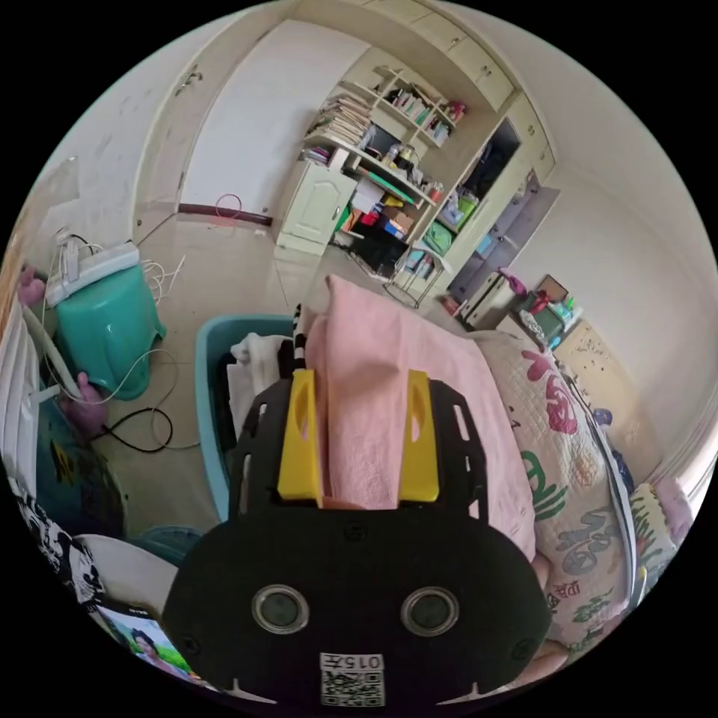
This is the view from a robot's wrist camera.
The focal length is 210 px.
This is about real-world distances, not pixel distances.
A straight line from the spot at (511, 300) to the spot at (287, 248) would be 2.05 m long.
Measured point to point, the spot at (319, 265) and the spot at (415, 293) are 0.97 m apart.
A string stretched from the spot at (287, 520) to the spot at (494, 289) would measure 2.25 m.
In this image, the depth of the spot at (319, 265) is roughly 1.39 m.
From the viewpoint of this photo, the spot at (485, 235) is 1.75 m away.
